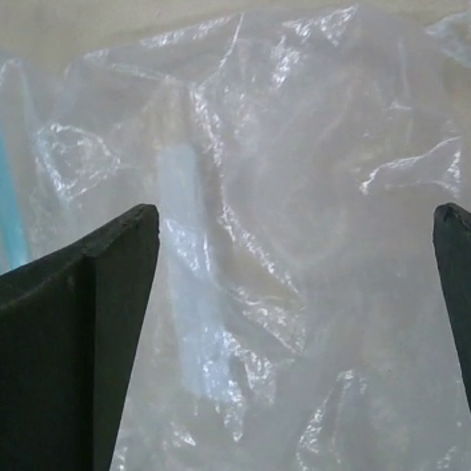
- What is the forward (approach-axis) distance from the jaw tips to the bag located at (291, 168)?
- About 65 mm.
